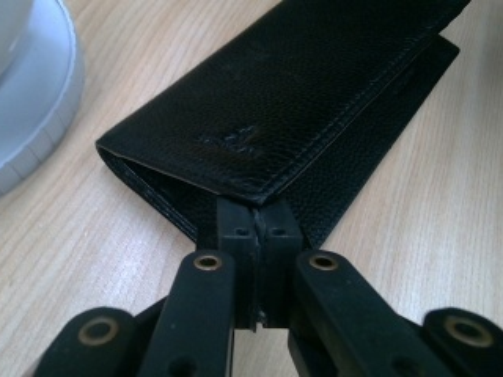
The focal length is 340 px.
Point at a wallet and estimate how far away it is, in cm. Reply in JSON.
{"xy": [275, 124], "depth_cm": 10.6}
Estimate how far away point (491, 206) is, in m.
0.165
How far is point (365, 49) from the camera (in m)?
0.139
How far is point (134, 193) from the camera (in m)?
0.150
